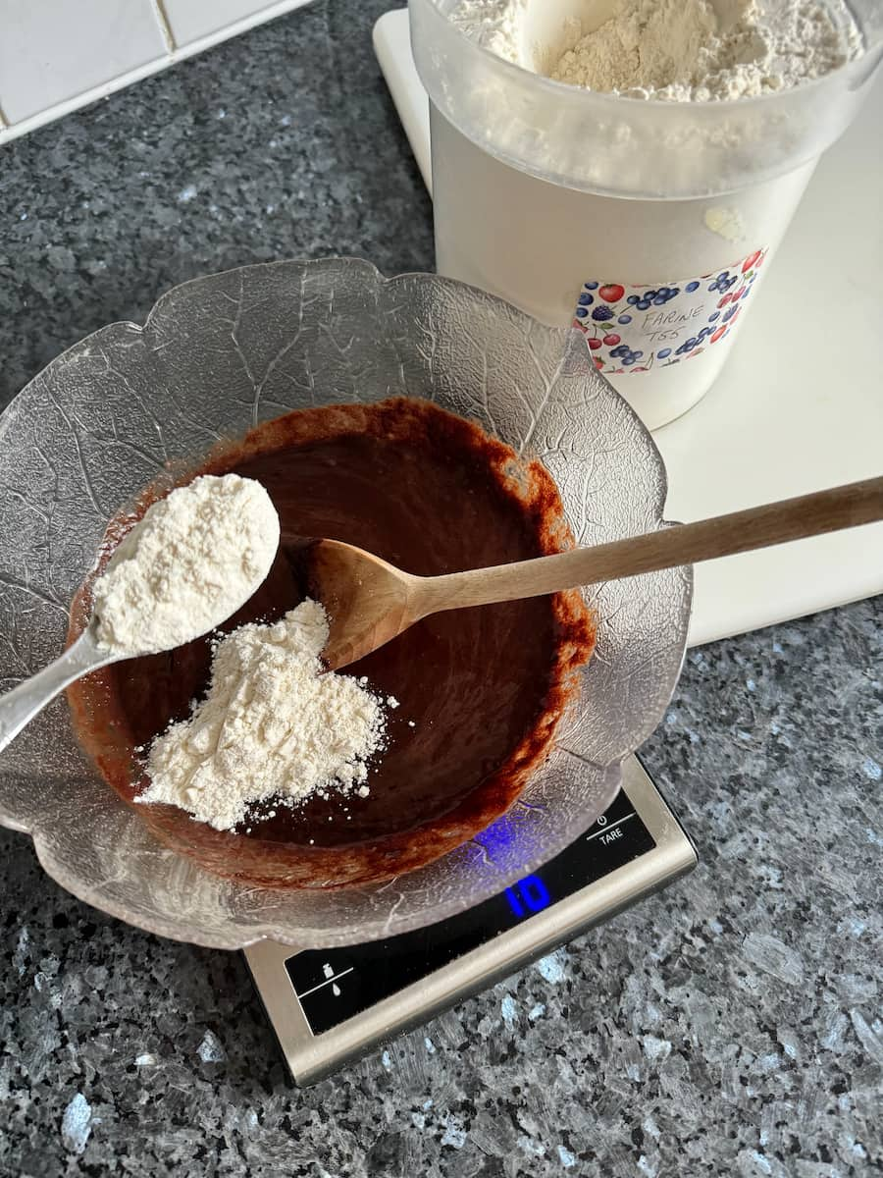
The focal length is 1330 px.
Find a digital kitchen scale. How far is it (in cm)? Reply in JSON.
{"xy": [467, 941], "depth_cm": 42.8}
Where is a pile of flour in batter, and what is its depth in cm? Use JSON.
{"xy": [269, 726], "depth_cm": 45.2}
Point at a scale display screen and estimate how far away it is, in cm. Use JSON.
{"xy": [458, 933], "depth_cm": 42.9}
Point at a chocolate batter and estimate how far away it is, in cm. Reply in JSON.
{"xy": [426, 668], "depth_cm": 48.6}
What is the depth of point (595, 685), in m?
0.46
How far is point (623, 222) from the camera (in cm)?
41.5
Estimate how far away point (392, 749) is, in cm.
47.4
